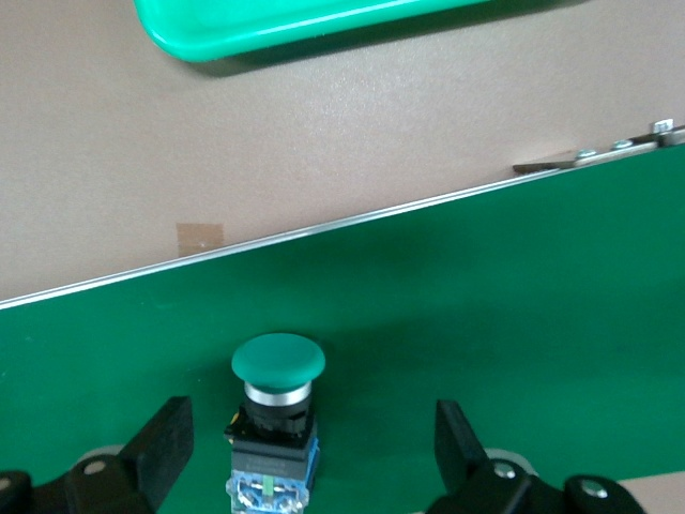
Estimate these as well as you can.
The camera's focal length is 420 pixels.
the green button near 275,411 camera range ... 16.8 centimetres.
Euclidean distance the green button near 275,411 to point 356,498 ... 7.3 centimetres.
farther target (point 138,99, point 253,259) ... Point 138,99.
